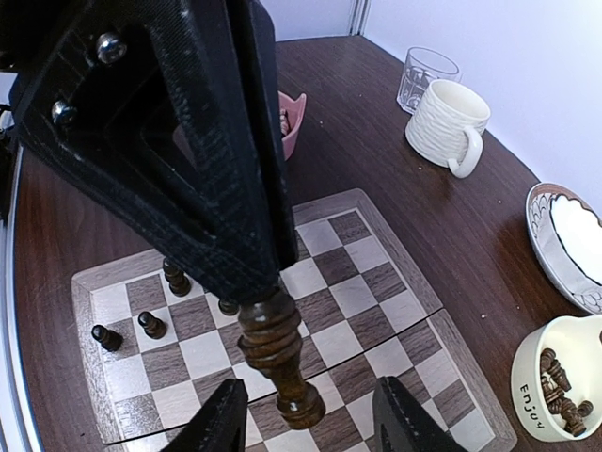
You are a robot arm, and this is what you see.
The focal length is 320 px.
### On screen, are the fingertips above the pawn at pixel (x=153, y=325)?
No.

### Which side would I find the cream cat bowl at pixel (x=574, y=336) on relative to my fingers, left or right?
The cream cat bowl at pixel (x=574, y=336)? right.

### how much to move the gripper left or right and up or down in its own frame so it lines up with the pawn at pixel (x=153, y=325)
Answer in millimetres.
The alignment correction needed for the pawn at pixel (x=153, y=325) in the gripper frame is 105 millimetres to the left and 53 millimetres down.

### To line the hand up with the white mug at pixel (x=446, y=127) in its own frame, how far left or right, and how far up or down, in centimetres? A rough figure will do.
Aligning the claw with the white mug at pixel (x=446, y=127) in the end effector's frame takes 17 centimetres to the right and 5 centimetres up.

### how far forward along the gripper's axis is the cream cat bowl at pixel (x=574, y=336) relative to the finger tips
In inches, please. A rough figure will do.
Approximately 4 inches.

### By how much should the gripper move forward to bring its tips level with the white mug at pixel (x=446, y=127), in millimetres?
About 308 millimetres.

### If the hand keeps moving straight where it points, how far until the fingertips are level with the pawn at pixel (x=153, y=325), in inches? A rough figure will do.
3 inches more.

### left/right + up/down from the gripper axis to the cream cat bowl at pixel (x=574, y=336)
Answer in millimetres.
The gripper should go 288 millimetres to the right and 123 millimetres down.

